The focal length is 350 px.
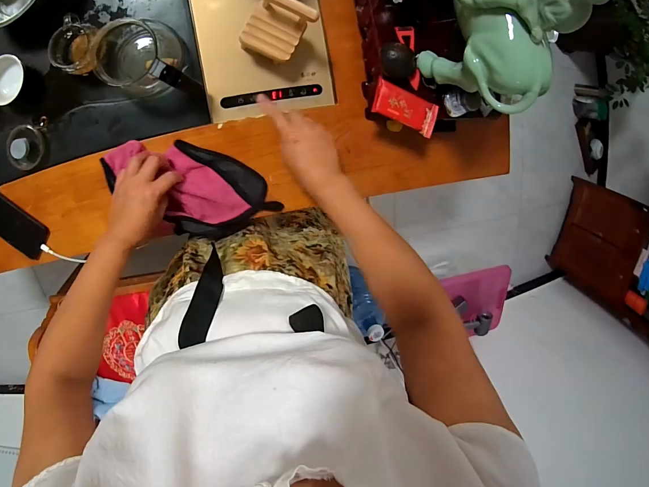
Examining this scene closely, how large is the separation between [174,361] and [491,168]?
2.192 feet

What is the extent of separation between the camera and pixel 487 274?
1.450 m

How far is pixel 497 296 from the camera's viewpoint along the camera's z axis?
149.9 cm

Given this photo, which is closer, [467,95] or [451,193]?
[467,95]

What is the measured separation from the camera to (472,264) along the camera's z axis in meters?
1.637

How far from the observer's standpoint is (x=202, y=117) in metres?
0.505

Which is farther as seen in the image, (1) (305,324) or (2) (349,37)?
(2) (349,37)

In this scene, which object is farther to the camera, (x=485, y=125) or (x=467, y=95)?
(x=485, y=125)

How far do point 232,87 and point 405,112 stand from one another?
262 mm

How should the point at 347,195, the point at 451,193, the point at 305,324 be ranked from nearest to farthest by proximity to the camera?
the point at 305,324, the point at 347,195, the point at 451,193

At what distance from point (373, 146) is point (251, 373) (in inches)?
17.50

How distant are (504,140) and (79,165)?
2.646 feet

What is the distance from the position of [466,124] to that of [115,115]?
62.0 cm

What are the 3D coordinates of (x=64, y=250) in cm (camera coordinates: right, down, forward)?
(-46.6, 1.3, 50.9)

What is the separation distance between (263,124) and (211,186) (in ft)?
0.424

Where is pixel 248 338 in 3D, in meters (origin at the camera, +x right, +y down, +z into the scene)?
(-0.075, 0.095, 0.338)

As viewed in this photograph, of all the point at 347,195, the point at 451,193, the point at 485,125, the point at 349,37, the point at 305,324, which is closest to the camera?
the point at 305,324

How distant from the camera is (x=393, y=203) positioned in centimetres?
151.2

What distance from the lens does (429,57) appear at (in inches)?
17.47

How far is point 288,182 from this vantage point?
570 millimetres

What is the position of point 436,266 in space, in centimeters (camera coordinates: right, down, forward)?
(51.7, 10.5, 155.1)

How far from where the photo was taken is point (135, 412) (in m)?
0.237

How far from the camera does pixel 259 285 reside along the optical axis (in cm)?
43.1
